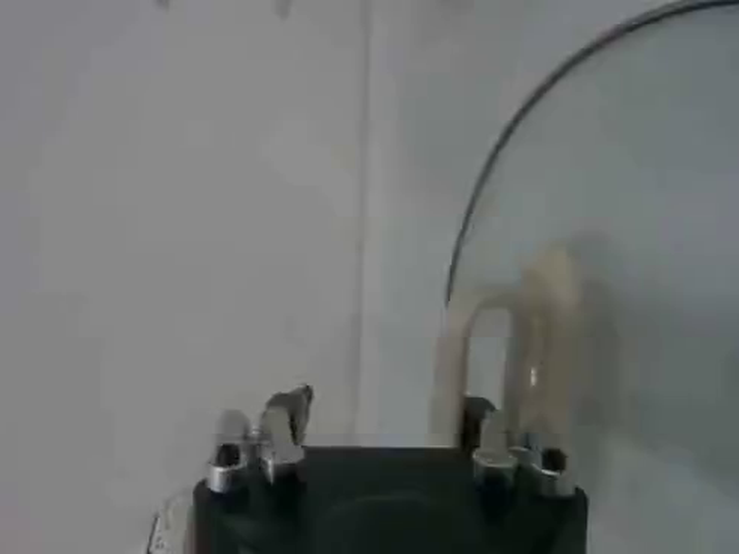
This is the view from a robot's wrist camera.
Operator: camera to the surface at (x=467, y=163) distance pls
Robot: 13.4 inches
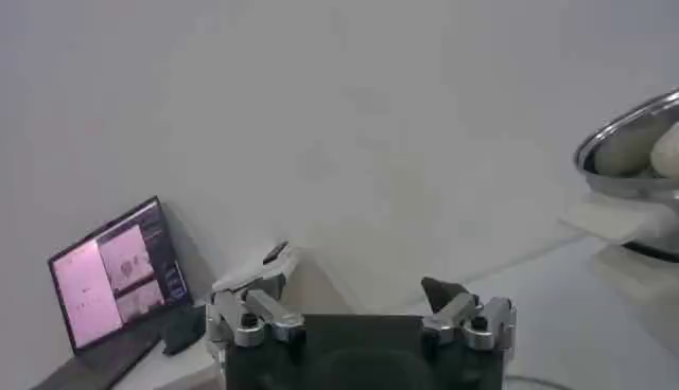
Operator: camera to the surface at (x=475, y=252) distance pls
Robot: 26.4 inches
